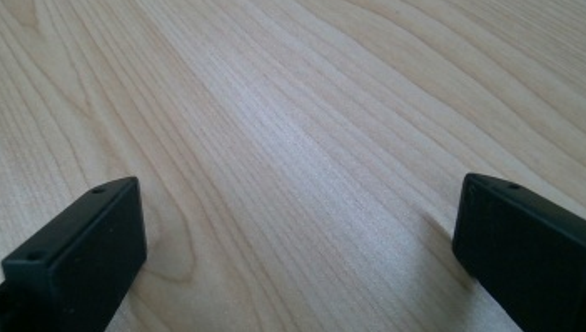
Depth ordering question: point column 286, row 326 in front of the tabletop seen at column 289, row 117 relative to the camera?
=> Yes
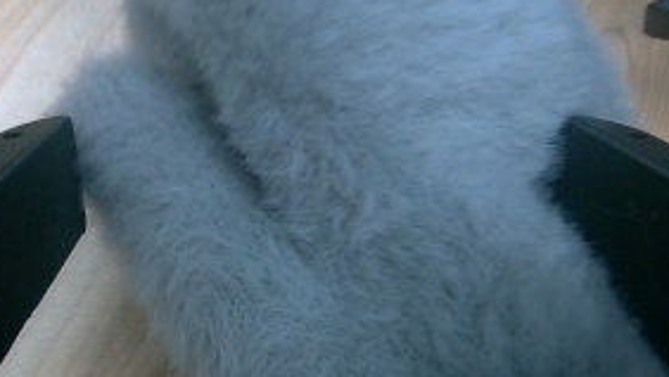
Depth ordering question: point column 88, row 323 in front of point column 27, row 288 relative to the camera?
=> No
